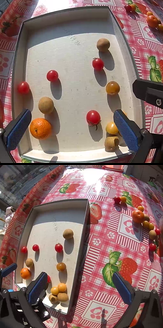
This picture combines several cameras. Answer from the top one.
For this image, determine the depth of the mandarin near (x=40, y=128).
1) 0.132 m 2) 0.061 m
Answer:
1) 0.132 m
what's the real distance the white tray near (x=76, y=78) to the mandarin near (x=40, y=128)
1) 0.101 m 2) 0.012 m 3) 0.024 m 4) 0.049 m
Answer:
1) 0.101 m
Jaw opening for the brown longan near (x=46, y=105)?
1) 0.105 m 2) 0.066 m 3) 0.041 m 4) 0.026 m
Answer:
4) 0.026 m
